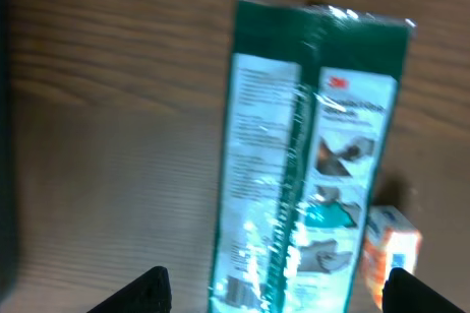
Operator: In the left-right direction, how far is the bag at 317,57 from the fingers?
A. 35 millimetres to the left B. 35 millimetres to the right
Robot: B.
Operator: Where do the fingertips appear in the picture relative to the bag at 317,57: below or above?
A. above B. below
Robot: B.
